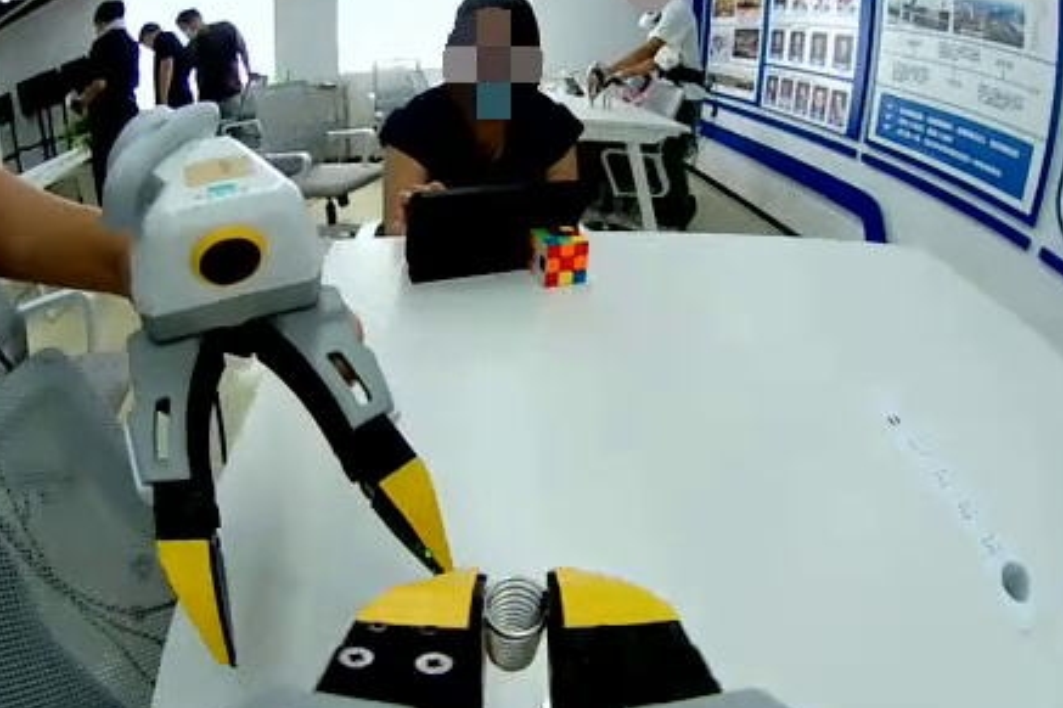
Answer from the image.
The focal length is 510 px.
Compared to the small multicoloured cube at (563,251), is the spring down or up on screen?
Down
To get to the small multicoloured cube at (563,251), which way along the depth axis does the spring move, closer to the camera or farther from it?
Farther
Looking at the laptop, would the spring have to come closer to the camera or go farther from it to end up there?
Farther
